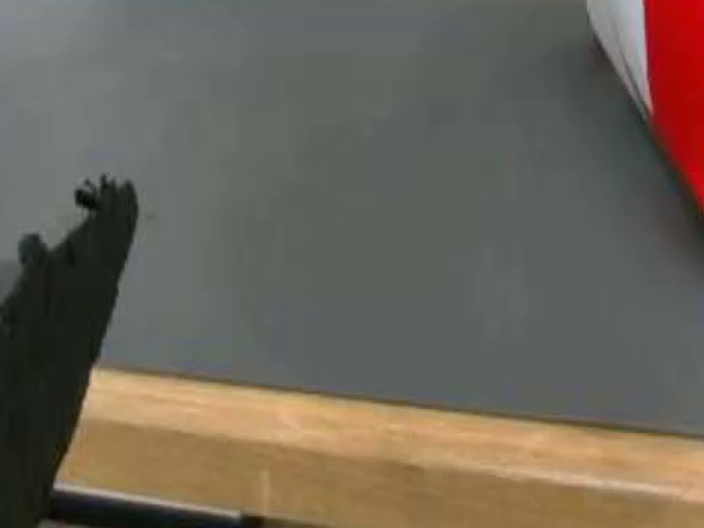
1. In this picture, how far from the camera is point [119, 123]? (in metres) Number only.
0.38
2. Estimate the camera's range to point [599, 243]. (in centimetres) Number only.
26
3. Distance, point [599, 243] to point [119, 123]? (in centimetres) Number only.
25
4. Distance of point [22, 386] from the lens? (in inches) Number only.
4
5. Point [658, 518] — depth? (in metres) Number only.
0.18
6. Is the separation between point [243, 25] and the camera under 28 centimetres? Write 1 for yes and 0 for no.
0
